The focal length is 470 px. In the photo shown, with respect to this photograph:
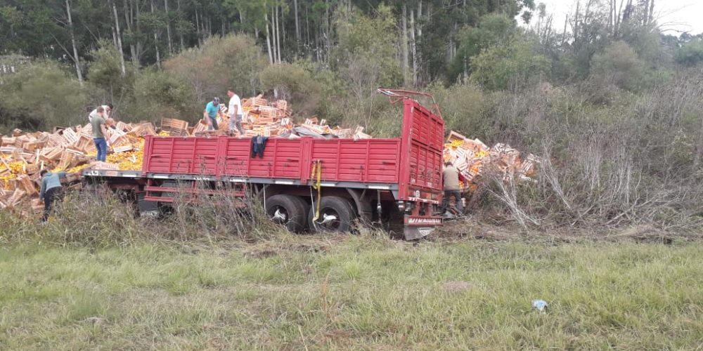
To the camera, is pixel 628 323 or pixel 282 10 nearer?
pixel 628 323

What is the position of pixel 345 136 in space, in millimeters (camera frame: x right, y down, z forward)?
(-164, -1070, 12906)

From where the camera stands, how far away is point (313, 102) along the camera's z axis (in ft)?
66.3

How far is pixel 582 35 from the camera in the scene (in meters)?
29.9

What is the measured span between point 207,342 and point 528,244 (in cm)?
526

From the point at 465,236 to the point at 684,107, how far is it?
8292mm

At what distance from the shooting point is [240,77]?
81.4 feet

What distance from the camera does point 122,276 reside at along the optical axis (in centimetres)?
557

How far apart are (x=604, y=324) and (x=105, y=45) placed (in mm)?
25686

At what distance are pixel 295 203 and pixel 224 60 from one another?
1885cm

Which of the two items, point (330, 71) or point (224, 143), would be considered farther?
point (330, 71)

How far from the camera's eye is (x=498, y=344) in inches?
129

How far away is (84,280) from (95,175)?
6074 mm

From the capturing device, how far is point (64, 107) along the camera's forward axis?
20.4 meters

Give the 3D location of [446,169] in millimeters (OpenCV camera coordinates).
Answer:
(2179, -137, 10766)

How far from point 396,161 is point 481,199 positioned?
379cm

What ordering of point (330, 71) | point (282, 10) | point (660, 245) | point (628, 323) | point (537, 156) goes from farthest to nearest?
point (282, 10) → point (330, 71) → point (537, 156) → point (660, 245) → point (628, 323)

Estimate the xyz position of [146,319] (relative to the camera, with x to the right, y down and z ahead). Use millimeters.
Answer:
(-1749, 1227, 4016)

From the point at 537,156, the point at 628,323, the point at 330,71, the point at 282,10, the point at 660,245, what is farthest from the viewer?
the point at 282,10

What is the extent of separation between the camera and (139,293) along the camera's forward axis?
491cm

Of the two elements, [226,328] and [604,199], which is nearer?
[226,328]

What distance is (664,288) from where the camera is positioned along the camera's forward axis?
4.18 meters

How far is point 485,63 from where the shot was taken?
24922mm
